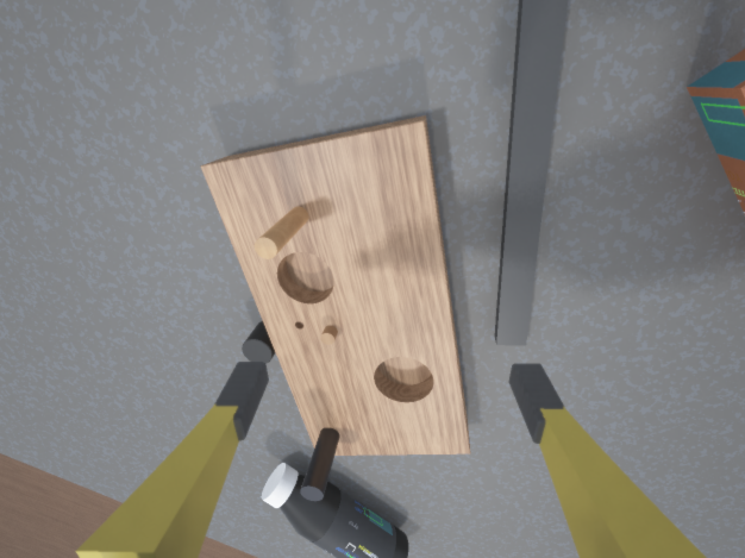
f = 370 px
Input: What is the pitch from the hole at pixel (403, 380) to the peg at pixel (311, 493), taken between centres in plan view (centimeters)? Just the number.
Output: 7.7
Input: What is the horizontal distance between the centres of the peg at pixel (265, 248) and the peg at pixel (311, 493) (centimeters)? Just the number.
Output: 16.2
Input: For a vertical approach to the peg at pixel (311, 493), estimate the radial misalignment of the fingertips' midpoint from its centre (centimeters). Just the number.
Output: 14.0
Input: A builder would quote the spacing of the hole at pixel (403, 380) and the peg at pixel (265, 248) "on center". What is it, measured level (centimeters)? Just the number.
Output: 11.8
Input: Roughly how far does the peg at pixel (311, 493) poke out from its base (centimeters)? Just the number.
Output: 4.3
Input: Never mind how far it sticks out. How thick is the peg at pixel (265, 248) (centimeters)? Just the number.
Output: 1.0
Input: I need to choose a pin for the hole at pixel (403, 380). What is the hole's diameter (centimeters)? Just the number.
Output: 3.7
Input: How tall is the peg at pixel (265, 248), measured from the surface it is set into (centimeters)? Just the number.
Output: 4.2
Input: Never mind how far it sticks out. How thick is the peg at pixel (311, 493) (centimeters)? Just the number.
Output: 1.5
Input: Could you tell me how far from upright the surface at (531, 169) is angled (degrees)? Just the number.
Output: 90
